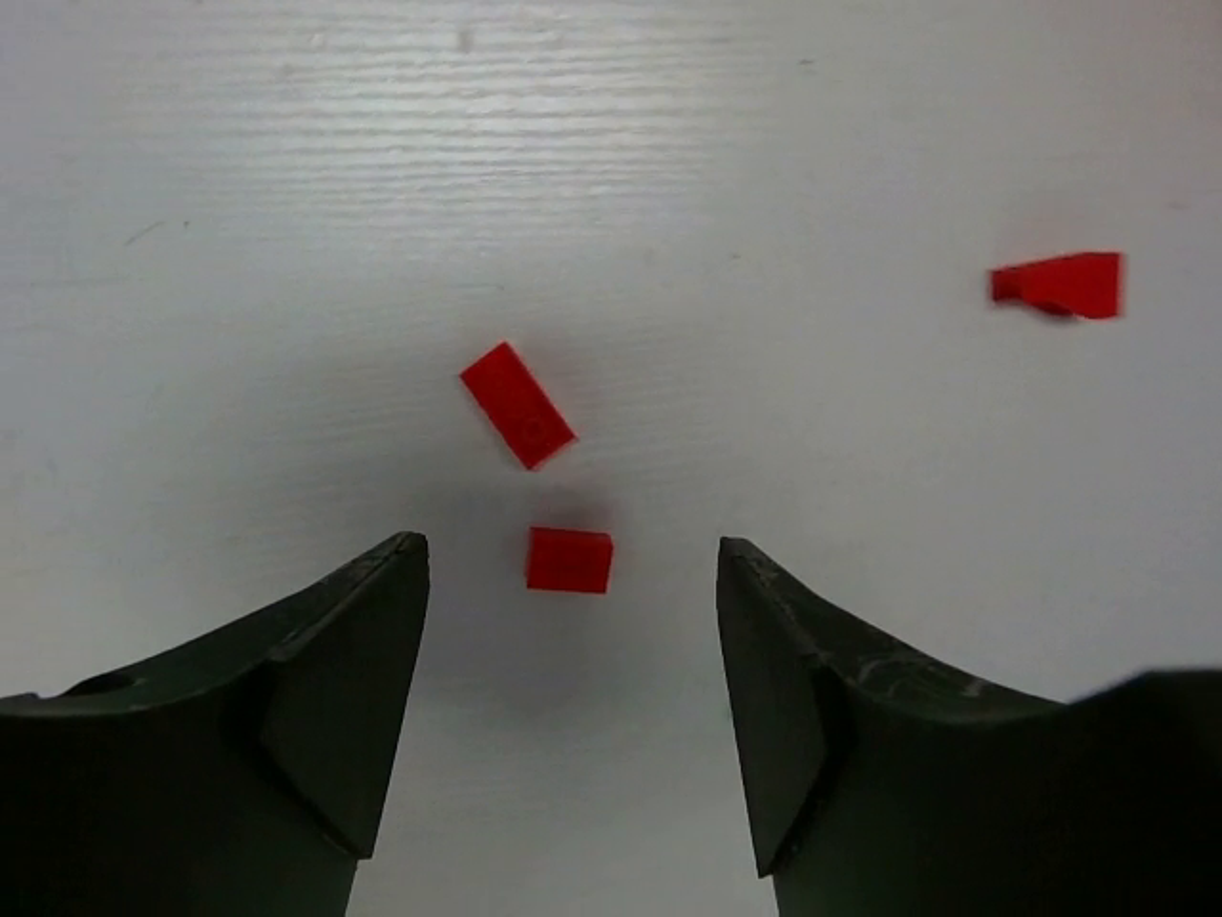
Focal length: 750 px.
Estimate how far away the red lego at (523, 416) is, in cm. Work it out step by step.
True size ≈ 3.1 cm
Edges: (483, 358), (550, 453)
Size in pixels = sqrt((550 - 483)^2 + (453 - 358)^2) = 116 px
Depth = focal length * true size / size in pixels = 750 * 3.1 / 116 = 20.0 cm
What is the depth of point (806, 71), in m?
0.20
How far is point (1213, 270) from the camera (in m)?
0.24
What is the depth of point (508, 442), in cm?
20.3
